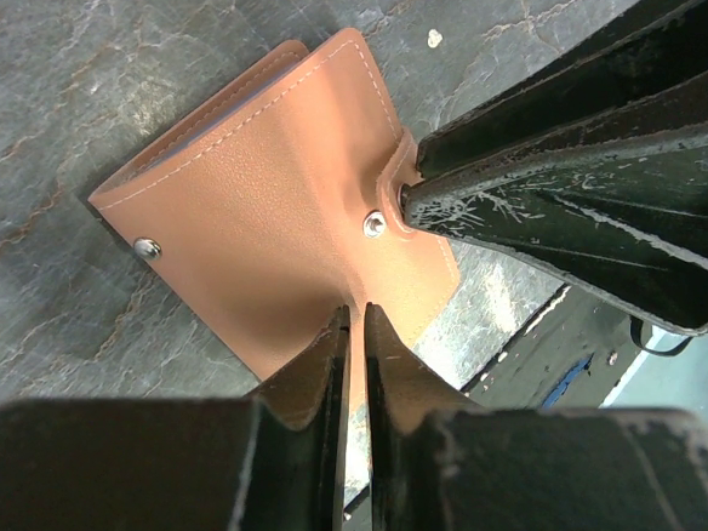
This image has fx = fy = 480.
Query: is point (371, 26) behind point (681, 375) depth-wise
(yes/no)
Result: No.
Query: Give me the direct distance from point (681, 375) to point (354, 80). Give it in centimetres. Roughly is fine.
Result: From point (681, 375) to point (354, 80) it is 45 centimeters.
Query: So which is further, point (565, 188) or point (354, 80)?
Result: Ranking point (565, 188) and point (354, 80) by depth, the farther comes out as point (354, 80).
Query: Estimate depth: point (221, 253). Give it in centimetres. Roughly is fine.
Result: The scene depth at point (221, 253) is 12 centimeters.
